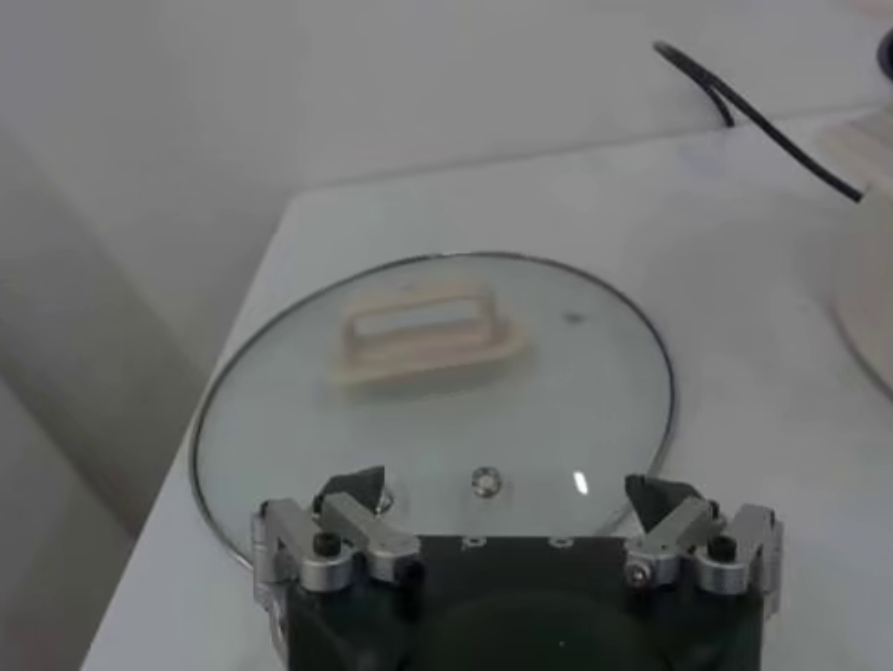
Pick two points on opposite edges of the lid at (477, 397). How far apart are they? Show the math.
Physical size ≈ 28.0 cm
Opposite edges: (197, 419), (673, 383)
Apparent size = √((673 - 197)² + (419 - 383)²) = 477 px
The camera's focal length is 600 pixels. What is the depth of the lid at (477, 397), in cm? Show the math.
Depth = focal length · physical size / apparent size = 600 · 28.0 / 477 = 35.2 cm
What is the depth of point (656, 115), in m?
0.599
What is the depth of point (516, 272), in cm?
44.0
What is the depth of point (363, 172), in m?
0.608
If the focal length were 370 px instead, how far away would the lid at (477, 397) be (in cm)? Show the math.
Depth = focal length · physical size / apparent size = 370 · 28.0 / 477 = 21.7 cm
